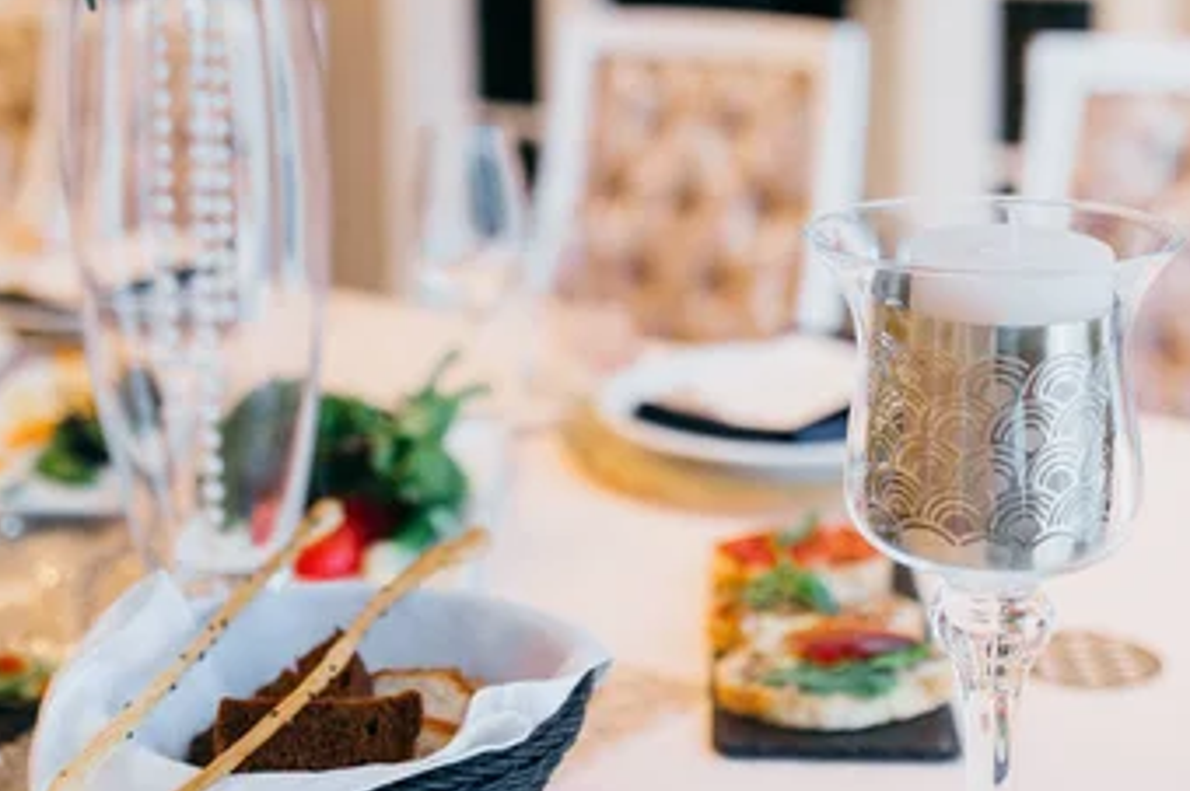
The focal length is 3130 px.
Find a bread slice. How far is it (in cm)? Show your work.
Pixel: (838, 680)
Endpoints: (715, 687), (946, 663)
Size in the image = sqrt((946 - 715)**2 + (687 - 663)**2) = 232 px
Real size ~ 10.0 cm
Depth = focal length * real size / size in the image = 3130 * 10.0 / 232 = 134.9 cm
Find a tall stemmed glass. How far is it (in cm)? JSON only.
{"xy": [992, 530], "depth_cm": 112.7}
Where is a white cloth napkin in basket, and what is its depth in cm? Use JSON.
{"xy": [243, 666], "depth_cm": 125.0}
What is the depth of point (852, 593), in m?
1.450
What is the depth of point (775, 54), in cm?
242.2
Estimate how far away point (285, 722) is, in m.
1.141
